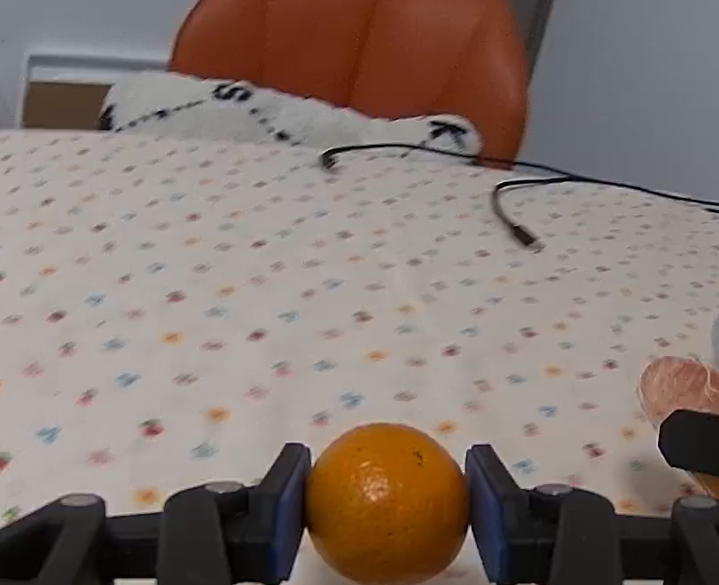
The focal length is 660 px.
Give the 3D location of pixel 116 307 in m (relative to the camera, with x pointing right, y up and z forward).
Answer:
(-0.108, -0.006, 0.280)

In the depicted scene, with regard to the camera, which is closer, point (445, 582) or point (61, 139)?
point (445, 582)

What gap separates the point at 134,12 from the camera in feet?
4.816

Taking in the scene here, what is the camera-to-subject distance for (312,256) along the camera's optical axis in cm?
35.7

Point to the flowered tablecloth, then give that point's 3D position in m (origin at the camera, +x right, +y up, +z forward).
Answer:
[45, 279], at (-0.148, 0.007, 0.286)

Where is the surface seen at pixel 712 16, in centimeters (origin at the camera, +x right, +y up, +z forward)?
(71.4, 57.1, 112.8)

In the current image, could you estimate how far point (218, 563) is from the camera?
0.079m

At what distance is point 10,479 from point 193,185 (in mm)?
256

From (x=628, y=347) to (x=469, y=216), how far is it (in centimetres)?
16.0

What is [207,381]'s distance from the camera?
251 mm

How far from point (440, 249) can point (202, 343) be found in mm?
178

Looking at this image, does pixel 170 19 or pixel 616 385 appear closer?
pixel 616 385

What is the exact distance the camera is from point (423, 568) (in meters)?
0.123

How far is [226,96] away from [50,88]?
908mm

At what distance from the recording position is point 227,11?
0.807m

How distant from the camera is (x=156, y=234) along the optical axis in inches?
13.51

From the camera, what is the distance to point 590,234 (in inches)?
18.99

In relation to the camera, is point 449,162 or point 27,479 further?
point 449,162
